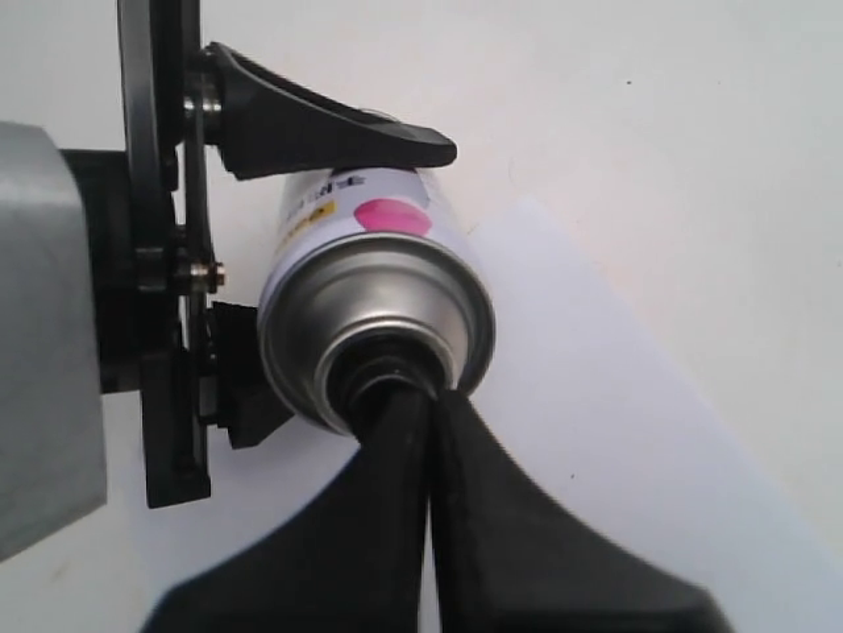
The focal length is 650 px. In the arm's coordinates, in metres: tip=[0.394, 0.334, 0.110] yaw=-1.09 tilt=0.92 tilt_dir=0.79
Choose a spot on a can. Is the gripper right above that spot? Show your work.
Can: at (376, 302)
Spot straight below the gripper: (549, 553)
Gap right in the picture ≈ -0.012 m
Gap up in the picture ≈ 0.037 m
Picture right, in the arm's axes = (cos(yaw), sin(yaw)) = (cos(-1.09), sin(-1.09)) = (0.462, -0.887)
Picture up, in the arm's axes = (-sin(yaw), cos(yaw)) = (0.887, 0.462)
Move = gap right × picture right + gap up × picture up = -0.012 × (0.462, -0.887) + 0.037 × (0.887, 0.462) = (0.027, 0.028) m
New position = tip + move = (0.394, 0.334) + (0.027, 0.028) = (0.421, 0.362) m
Distance to move = √(0.027² + 0.028²) = 0.039 m
Lined up (within 0.02 m)? 0.039 ≥ 0.02, so no
